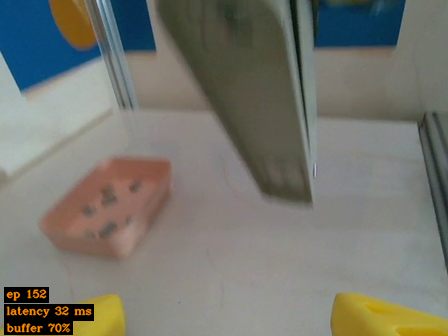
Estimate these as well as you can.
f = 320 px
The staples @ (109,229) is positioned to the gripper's left.
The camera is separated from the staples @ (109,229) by 45 cm.
